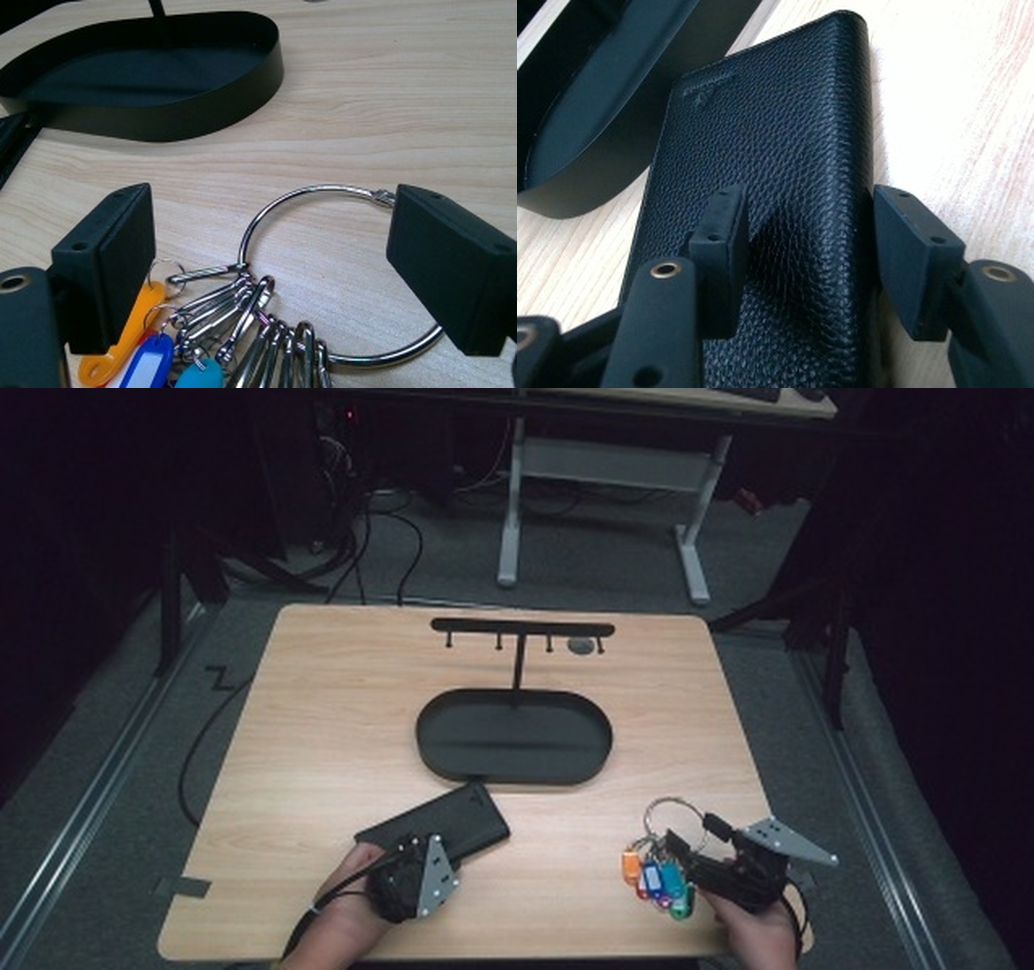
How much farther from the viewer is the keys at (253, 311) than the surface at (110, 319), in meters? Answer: 0.067 metres
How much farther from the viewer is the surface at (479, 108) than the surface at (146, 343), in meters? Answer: 0.077 metres
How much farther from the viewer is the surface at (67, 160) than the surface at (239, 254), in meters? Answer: 0.093 metres
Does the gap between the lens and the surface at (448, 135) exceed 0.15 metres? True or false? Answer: true
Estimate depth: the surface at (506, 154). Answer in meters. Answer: 0.180 metres
